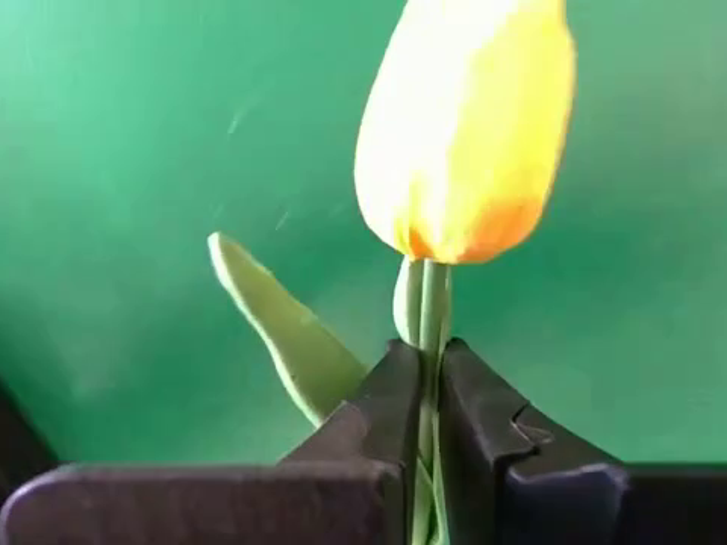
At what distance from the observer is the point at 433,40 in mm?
87

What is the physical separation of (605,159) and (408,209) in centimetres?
6.9

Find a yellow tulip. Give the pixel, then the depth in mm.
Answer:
[464,129], 86 mm

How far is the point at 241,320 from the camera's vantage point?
157 mm

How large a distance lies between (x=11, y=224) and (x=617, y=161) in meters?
0.19

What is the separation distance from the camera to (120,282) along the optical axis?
16.1 centimetres

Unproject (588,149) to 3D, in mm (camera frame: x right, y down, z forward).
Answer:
(60, -33, 129)

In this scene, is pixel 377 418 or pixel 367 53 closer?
pixel 377 418

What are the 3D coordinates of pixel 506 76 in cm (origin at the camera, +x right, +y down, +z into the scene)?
(2.5, -3.4, 8.5)

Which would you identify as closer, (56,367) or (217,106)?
(217,106)

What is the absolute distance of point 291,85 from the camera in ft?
0.45

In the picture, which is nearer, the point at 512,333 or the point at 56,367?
the point at 512,333

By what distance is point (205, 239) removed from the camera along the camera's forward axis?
0.15 metres

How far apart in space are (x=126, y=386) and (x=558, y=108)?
0.16 meters

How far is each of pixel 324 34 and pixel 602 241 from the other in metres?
0.10

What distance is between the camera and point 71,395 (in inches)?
6.88

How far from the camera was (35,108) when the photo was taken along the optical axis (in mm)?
152

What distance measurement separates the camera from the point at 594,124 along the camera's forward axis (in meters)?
0.13
